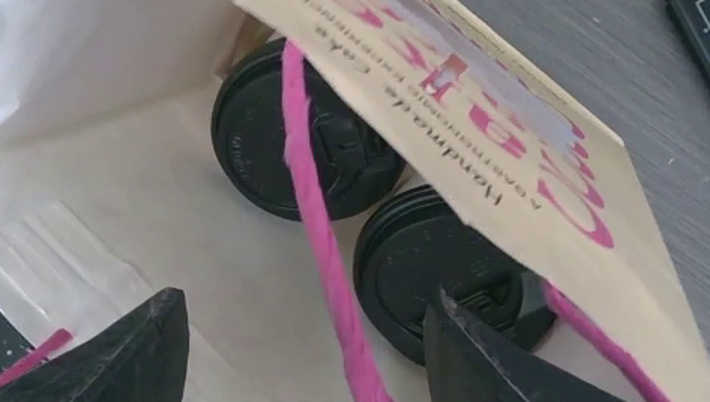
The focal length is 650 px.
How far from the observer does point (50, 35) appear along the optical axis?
0.600 ft

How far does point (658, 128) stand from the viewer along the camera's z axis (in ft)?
1.425

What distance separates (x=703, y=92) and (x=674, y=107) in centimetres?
2.1

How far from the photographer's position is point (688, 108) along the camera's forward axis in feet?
1.428

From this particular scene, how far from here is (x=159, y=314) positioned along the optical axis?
12.2 centimetres

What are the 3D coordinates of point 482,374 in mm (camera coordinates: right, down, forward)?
(19, 26, 97)

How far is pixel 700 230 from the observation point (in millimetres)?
432

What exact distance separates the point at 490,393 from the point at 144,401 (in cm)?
5.7

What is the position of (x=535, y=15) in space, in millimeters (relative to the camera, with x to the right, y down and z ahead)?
(117, -121, 435)

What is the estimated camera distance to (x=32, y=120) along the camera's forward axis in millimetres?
203

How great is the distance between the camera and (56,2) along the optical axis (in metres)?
0.176

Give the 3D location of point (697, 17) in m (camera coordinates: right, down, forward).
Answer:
(0.212, -0.114, 0.419)

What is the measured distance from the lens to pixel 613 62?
435 millimetres

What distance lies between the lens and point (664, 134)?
0.434 metres
